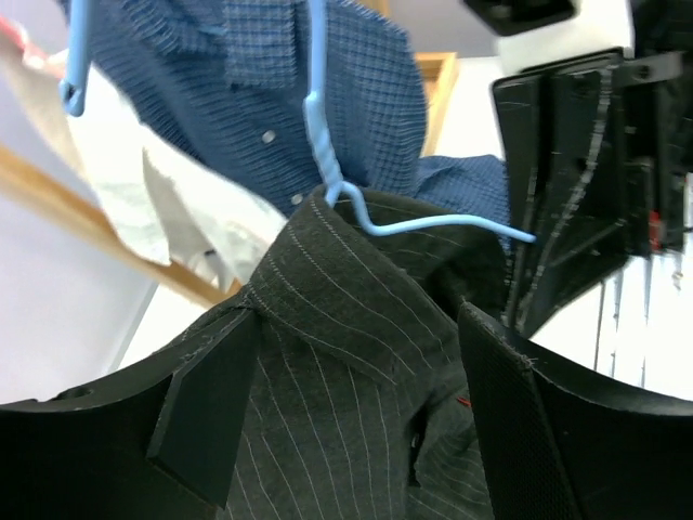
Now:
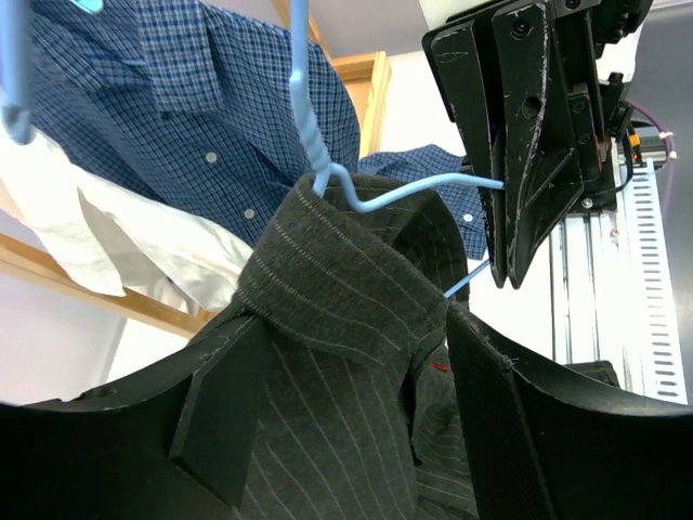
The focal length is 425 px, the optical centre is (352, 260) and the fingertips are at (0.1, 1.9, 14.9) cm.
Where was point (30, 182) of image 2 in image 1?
[97, 136]
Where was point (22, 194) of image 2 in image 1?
[87, 147]
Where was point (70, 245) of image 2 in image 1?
[125, 206]
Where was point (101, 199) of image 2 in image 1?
[163, 164]
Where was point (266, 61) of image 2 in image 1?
[347, 44]
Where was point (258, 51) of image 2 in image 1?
[341, 33]
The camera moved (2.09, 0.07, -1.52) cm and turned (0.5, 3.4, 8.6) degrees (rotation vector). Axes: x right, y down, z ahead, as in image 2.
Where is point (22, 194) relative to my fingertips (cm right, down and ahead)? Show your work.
In image 1: (87, 147)
Lens distortion: small, but the shift is too small to rely on once the turn is undone
Estimated depth ≈ 25.1 cm
Right of the camera ≈ -19.8 cm
Down from the camera ≈ -4.0 cm
From the fingertips = (right, down, depth) − fingertips = (-19.8, -4.0, 25.1) − (0.1, 1.9, 14.9) = (-19.9, -5.9, 10.2) cm
Between the fingers? no
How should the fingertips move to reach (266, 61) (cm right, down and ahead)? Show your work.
In image 1: (347, 44)
Lens distortion: small
Without the rotation = (347, 44) rotated by (-0.5, -3.4, -8.6) degrees = (290, 53)
Disparity in x = 290 − 266 = 24 px
Pixels from centre = 290 − 352 = -62 px
Depth = (focal length × move right − pixels from centre × move ahead) / disparity = (425 × 2.09 − (-62) × (-1.52)) / 24 = (888.25 − 94.24) / 24 = 794.01 / 24 = 33.1 cm
Right of the camera ≈ -6.7 cm
Down from the camera ≈ -15.7 cm
From the fingertips = (right, down, depth) − fingertips = (-6.7, -15.7, 33.1) − (0.1, 1.9, 14.9) = (-6.8, -17.6, 18.2) cm
Between the fingers? no
